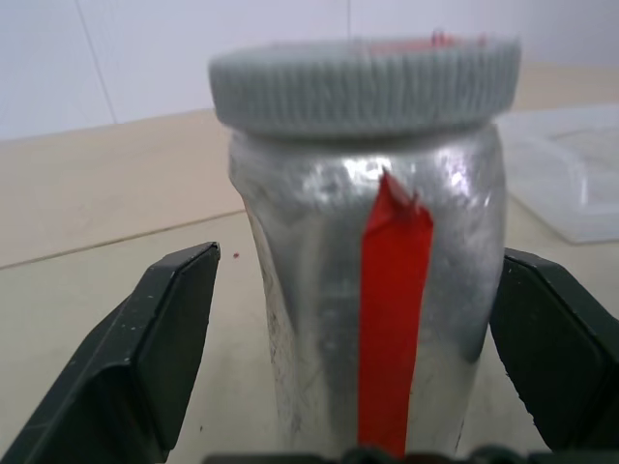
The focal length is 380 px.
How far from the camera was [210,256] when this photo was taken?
0.093m

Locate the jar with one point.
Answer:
(372, 281)

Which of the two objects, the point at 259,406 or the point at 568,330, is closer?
the point at 568,330

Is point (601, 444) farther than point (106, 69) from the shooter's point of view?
No

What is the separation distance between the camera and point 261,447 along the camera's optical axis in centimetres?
10.7

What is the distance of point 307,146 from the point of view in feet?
0.191

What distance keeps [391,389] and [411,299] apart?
0.018m

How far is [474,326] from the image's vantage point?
7.3 centimetres

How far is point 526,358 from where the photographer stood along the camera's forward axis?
7.5cm

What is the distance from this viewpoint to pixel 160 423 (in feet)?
0.213

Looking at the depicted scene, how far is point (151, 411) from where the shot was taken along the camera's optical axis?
6.3 cm

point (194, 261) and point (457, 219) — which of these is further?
point (194, 261)

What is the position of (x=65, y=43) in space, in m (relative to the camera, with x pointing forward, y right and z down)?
(0.470, -0.306, -0.237)

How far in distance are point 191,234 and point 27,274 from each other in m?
0.085

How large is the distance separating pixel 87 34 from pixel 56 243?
383 millimetres

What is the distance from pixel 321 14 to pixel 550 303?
60.3cm

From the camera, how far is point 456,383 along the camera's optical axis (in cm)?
7.6

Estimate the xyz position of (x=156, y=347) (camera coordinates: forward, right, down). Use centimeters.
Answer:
(6.3, -2.6, 1.9)
